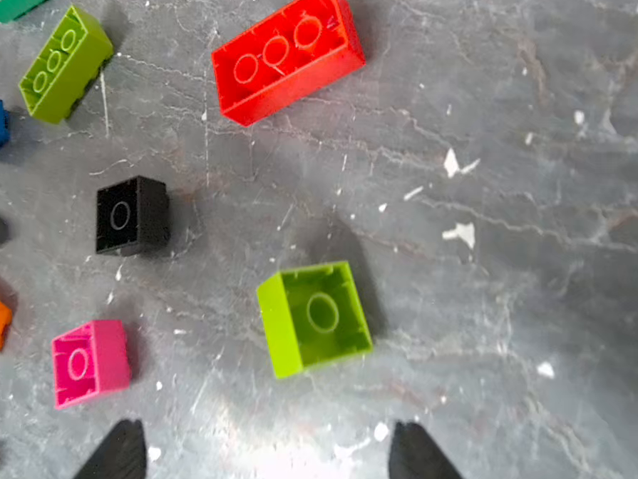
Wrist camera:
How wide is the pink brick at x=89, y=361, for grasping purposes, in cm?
3.9

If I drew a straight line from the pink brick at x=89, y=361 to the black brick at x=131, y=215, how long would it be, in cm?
6.8

